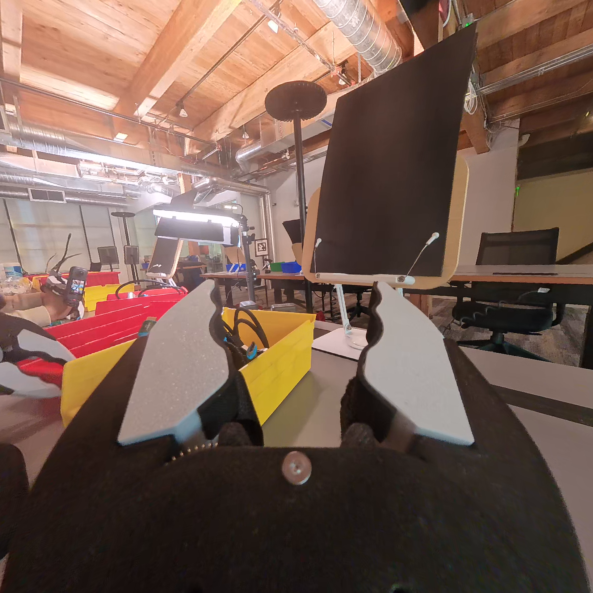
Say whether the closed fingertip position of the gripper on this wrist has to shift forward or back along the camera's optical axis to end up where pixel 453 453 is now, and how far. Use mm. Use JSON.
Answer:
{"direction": "back", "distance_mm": 88}

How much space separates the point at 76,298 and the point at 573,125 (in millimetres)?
7666

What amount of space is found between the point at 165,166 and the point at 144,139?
61.0 centimetres

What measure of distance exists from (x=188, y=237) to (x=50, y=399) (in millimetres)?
594

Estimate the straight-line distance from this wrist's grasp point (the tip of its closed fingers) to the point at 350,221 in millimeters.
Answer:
437

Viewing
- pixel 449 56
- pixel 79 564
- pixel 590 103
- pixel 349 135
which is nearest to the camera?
pixel 79 564

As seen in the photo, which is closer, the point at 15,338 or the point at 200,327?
the point at 200,327

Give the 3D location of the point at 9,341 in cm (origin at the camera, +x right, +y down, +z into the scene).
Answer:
(-38.8, 6.0, 33.6)

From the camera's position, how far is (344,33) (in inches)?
79.52

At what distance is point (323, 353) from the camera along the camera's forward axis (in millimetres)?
528

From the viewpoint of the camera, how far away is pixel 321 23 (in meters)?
2.799

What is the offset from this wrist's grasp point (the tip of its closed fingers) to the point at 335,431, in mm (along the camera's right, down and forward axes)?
(47, 173, 157)

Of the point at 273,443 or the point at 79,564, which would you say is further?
the point at 273,443

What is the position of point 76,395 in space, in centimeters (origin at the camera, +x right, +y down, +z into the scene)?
(-26.0, 11.6, 29.3)

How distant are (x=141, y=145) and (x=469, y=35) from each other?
5.703 metres

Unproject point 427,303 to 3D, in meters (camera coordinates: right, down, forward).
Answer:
(1.364, 0.072, 2.582)

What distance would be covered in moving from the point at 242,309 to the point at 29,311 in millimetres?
724

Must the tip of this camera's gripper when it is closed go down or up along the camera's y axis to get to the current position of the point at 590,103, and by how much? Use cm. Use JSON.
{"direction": "up", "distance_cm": 332.6}

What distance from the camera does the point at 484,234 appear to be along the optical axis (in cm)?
202.0

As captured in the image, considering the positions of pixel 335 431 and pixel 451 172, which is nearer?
pixel 335 431

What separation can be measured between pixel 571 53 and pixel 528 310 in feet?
11.105

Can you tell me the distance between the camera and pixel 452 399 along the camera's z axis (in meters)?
0.068

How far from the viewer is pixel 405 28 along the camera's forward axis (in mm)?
2614

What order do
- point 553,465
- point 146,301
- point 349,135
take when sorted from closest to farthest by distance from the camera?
point 553,465 → point 349,135 → point 146,301

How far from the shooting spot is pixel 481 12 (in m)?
2.793

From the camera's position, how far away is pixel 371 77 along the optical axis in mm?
2728

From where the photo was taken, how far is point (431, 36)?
6.447 feet
